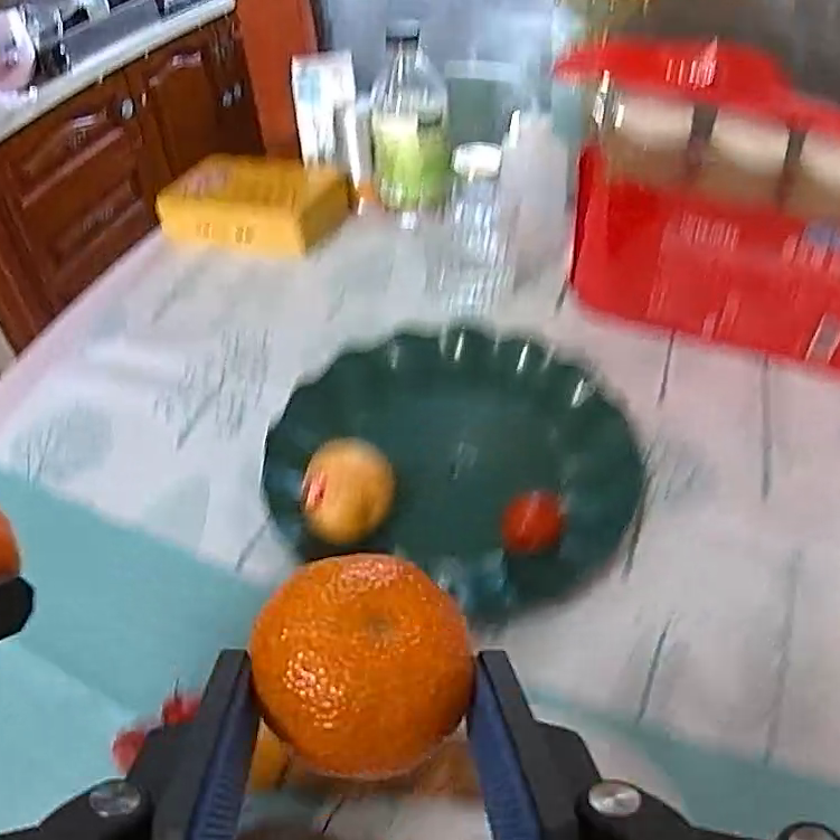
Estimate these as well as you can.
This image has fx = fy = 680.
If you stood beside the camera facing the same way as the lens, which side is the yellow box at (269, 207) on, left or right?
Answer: left
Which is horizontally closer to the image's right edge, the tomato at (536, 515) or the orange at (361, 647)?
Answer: the tomato
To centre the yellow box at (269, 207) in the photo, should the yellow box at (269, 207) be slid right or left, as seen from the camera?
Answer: right
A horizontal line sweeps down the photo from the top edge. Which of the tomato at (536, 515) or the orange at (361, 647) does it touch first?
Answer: the tomato
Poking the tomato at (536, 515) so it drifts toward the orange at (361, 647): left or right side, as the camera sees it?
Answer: right
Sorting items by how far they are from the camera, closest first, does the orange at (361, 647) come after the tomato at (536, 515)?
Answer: no
